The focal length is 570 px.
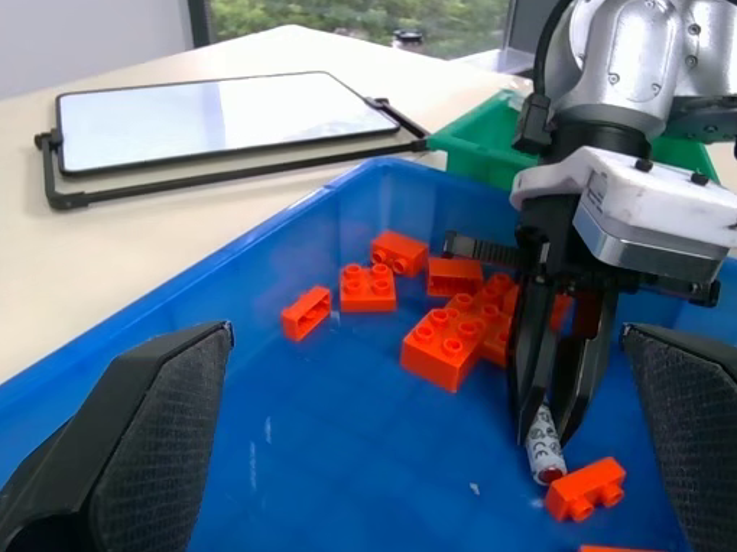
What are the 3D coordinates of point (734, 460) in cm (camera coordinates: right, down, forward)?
(4.5, 2.3, 6.8)

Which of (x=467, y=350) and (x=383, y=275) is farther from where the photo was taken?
(x=383, y=275)

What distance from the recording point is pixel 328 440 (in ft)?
0.782

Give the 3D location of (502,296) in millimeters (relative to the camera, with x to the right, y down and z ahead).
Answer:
(71, 11, 302)

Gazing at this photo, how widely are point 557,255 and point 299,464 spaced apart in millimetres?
133

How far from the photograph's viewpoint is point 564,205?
22.3cm

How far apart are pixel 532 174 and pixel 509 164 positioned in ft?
0.265

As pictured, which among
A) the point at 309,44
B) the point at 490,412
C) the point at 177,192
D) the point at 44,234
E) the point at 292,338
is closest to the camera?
the point at 490,412

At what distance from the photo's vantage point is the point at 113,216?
1.279 ft

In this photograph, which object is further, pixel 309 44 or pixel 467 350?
pixel 309 44

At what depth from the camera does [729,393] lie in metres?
0.070

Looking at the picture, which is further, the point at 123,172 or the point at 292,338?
the point at 123,172

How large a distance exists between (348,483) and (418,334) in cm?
7.8

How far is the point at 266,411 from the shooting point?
25.0cm

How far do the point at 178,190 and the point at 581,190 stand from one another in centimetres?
31.1

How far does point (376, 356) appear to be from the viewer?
0.280m

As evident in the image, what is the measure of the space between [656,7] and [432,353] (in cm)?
17.2

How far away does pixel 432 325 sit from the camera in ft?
0.916

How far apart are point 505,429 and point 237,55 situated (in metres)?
0.623

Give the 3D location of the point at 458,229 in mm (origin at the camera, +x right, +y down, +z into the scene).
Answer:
(52, -27, 331)

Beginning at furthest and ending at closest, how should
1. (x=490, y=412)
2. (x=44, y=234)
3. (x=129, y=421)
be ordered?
(x=44, y=234), (x=490, y=412), (x=129, y=421)

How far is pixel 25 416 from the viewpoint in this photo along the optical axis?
0.599ft

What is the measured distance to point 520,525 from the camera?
0.210m
